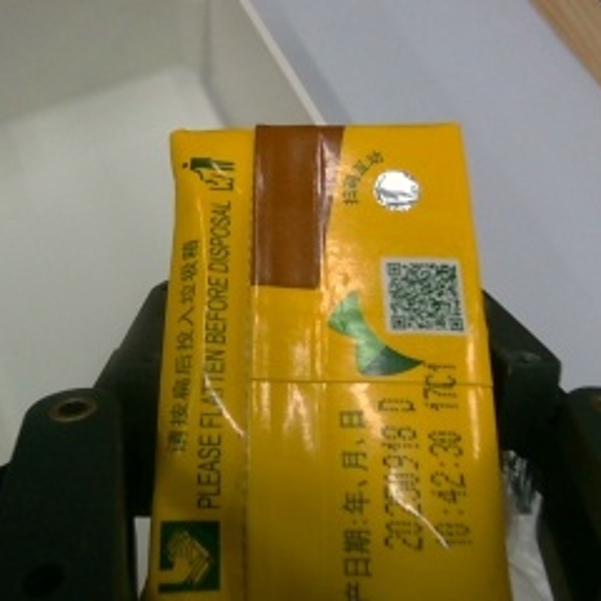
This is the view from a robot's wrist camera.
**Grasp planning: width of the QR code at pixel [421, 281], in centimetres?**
Around 1.1 centimetres across.

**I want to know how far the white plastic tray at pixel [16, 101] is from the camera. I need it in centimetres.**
Roughly 31.9 centimetres from the viewpoint.

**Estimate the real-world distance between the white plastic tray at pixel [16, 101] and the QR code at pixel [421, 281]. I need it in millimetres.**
I'd say 320 millimetres.

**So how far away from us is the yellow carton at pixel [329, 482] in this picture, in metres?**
I'd estimate 0.069 metres.

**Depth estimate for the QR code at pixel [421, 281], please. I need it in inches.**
The QR code at pixel [421, 281] sits about 3.0 inches away.

